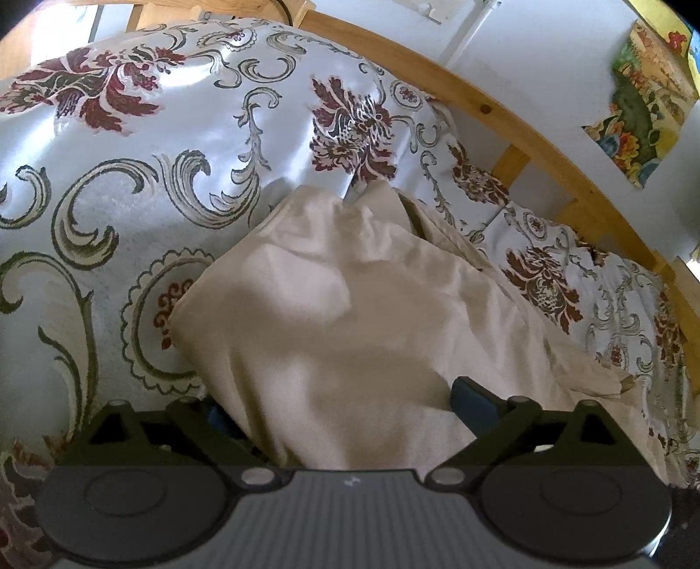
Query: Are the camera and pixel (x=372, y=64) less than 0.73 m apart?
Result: Yes.
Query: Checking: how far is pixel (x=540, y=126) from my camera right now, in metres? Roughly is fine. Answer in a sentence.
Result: That's 0.54 m.
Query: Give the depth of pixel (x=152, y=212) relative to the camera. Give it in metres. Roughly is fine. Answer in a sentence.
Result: The depth is 0.15 m.
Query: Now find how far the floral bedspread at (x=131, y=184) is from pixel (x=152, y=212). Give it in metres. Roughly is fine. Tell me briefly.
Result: 0.02 m or so.
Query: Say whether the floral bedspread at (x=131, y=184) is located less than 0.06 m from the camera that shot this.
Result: No.
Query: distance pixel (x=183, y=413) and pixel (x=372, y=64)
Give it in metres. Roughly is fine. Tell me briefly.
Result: 0.53 m
